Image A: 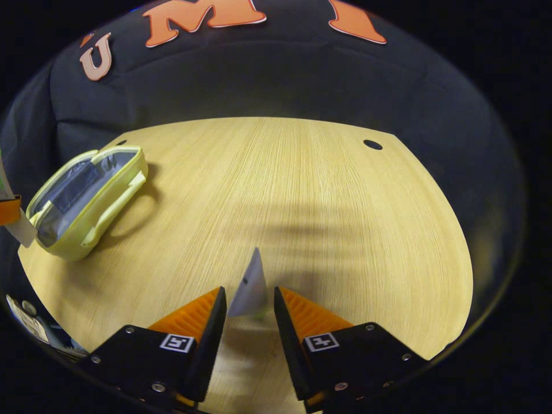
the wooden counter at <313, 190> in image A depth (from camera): 11in
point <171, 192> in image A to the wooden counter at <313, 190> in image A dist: 10in
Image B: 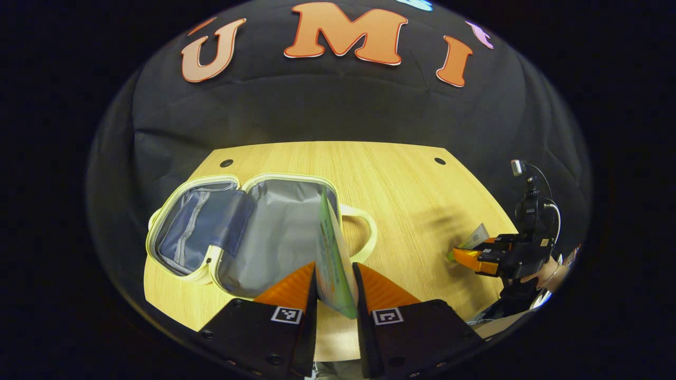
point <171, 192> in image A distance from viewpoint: 11in
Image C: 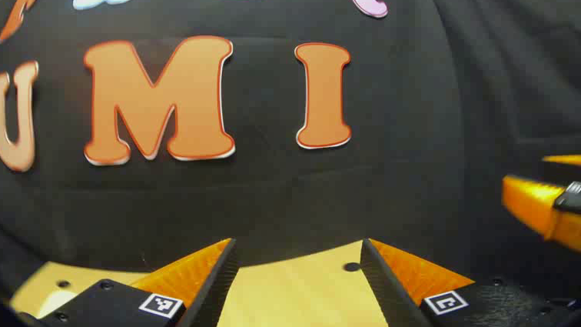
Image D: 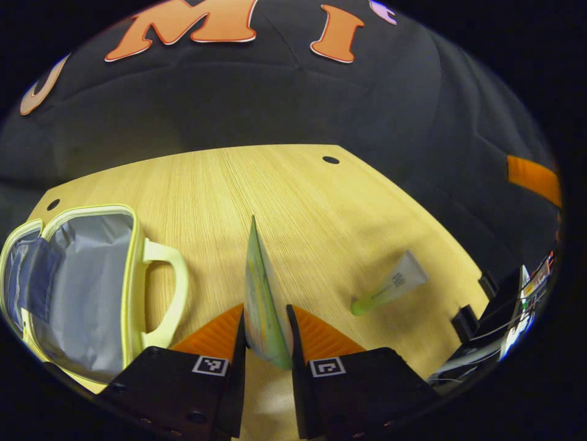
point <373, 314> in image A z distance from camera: 6in
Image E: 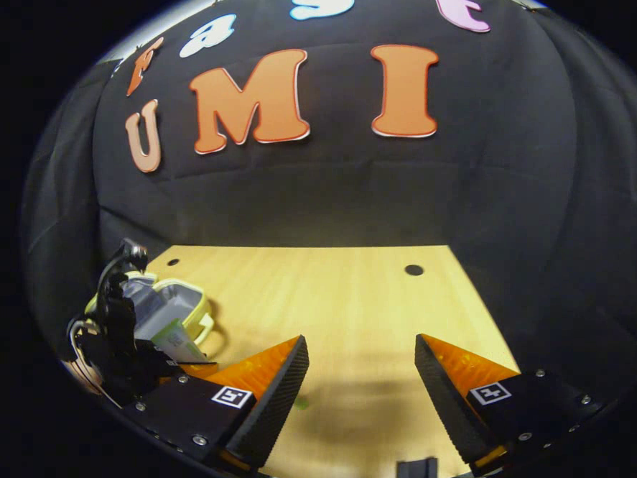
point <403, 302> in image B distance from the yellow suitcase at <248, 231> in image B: 13in
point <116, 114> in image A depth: 18in
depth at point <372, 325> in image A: 3in
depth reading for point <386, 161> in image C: 20in
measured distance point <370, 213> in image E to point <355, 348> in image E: 17in
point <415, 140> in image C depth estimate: 20in
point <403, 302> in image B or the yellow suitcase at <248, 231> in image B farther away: the yellow suitcase at <248, 231> in image B
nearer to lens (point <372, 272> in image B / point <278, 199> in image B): point <372, 272> in image B
